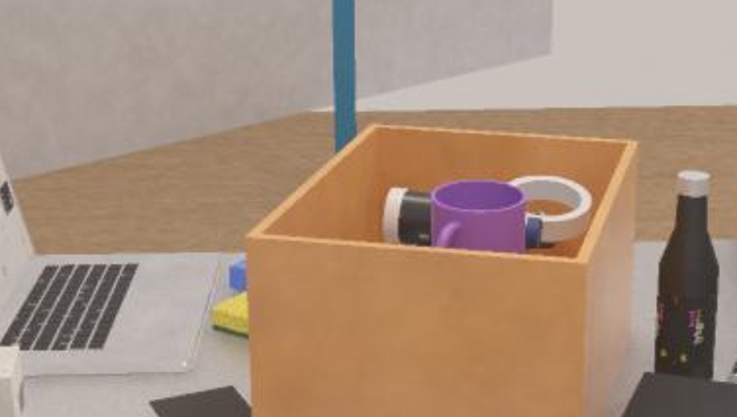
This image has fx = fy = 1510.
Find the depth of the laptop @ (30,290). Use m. 1.80m
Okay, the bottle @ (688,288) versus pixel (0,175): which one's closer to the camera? the bottle @ (688,288)
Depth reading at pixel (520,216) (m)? 1.40m
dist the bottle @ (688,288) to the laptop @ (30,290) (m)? 0.78m
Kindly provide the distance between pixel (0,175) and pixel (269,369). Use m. 0.64m
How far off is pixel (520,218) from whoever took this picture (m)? 1.40m
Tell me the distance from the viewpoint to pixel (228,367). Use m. 1.61m
